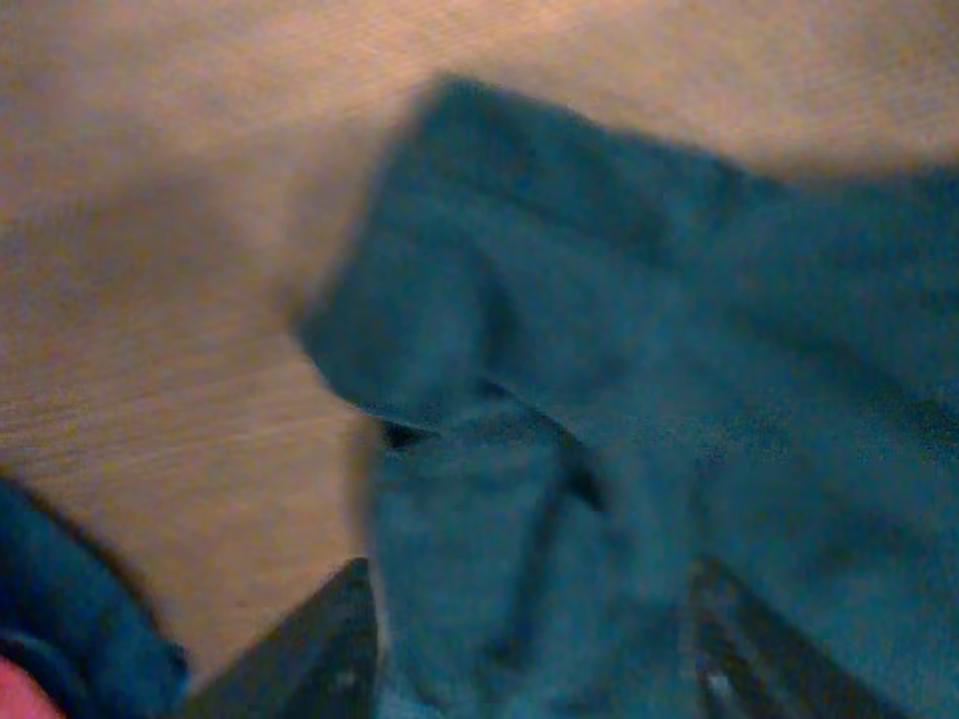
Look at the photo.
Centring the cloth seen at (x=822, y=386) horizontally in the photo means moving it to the left.
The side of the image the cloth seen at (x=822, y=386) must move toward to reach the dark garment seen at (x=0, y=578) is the left.
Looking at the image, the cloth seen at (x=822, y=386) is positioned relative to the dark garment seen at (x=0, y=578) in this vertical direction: up.
